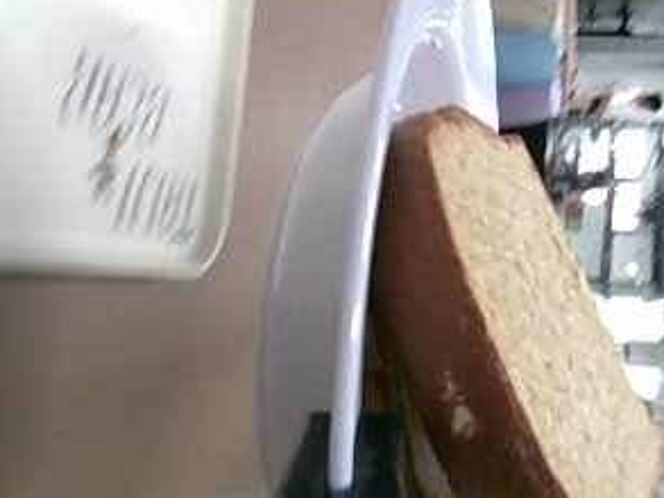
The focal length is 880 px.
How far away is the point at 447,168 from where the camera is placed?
0.582ft

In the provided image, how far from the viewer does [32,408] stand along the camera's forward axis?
0.340 meters

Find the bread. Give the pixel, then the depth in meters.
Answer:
(520, 338), 0.167 meters

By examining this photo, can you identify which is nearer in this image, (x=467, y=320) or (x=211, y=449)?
(x=467, y=320)

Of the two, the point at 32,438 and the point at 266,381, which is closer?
the point at 266,381

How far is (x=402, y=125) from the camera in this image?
0.182 meters

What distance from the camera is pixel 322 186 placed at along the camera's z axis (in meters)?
0.174

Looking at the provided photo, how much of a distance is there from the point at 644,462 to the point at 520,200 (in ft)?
0.214

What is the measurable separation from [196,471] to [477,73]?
0.303 meters

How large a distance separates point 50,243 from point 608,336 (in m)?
0.211

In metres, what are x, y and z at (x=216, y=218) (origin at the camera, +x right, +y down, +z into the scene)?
(-0.060, -0.017, 0.469)

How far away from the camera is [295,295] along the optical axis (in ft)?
0.554

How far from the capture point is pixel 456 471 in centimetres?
15.7

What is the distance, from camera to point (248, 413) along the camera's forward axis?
56.5 centimetres

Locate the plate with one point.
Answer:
(409, 87)

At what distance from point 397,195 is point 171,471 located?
0.332 m

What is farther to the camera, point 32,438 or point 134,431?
point 134,431

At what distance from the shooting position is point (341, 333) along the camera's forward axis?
5.65 inches

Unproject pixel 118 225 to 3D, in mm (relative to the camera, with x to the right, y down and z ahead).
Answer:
(-90, -11, 382)
